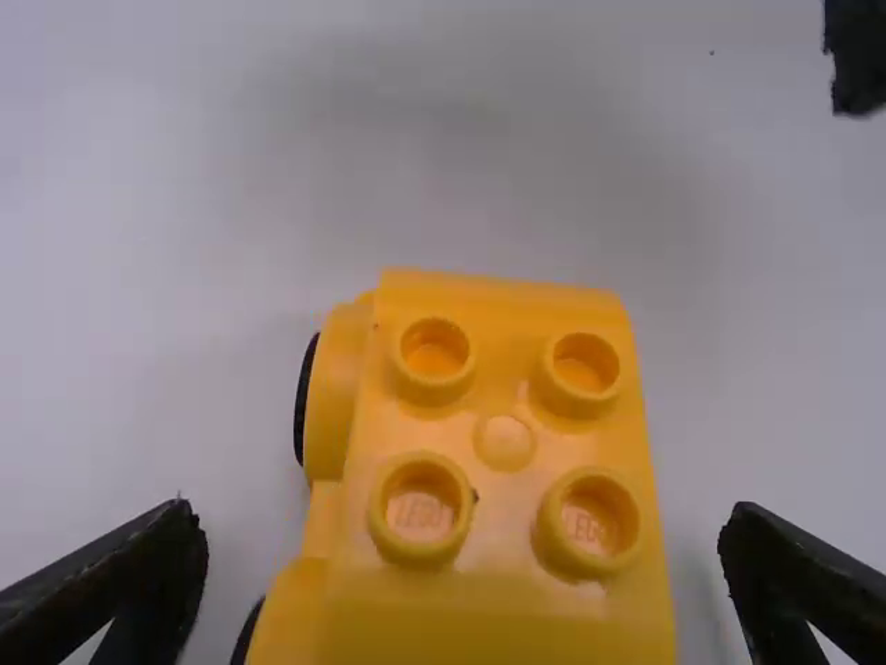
Straight-line range from the fingertips to the yellow build at (558, 575): 4 cm.
